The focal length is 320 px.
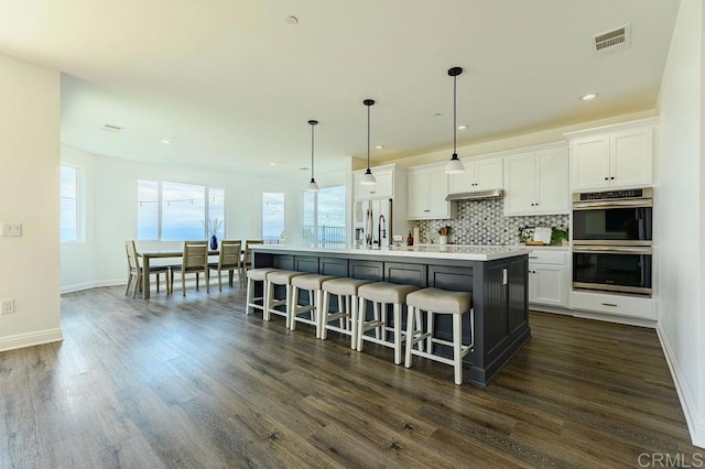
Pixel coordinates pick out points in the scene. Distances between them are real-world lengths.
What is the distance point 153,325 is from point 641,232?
18.6 ft

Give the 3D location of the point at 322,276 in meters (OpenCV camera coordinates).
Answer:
(-0.32, 0.45, 3.43)

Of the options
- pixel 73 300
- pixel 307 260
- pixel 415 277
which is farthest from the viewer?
pixel 73 300

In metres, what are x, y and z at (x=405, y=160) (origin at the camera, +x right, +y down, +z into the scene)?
(1.07, -1.49, 6.44)

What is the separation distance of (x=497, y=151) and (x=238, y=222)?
6.31 meters

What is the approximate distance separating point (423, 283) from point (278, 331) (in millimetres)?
1707

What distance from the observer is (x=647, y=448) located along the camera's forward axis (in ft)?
5.29

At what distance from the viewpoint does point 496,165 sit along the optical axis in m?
4.87

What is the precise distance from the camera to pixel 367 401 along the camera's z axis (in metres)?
2.07

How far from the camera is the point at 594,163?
392cm

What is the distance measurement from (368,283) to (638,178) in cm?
334

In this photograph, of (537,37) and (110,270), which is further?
(110,270)

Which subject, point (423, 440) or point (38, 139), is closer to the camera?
point (423, 440)

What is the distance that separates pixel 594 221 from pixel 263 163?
5921 mm

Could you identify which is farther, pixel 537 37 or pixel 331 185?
pixel 331 185

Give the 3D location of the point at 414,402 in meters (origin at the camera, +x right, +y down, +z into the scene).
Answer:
(0.40, 1.08, 2.06)

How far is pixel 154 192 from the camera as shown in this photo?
7.11m

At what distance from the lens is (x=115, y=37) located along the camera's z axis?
2.54 meters

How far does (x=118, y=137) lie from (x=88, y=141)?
0.71 meters

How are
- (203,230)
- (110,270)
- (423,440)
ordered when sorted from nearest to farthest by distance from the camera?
1. (423,440)
2. (110,270)
3. (203,230)

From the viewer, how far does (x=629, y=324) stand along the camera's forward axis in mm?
3740

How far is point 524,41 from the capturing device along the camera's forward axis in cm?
258

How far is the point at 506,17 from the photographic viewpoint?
230 centimetres
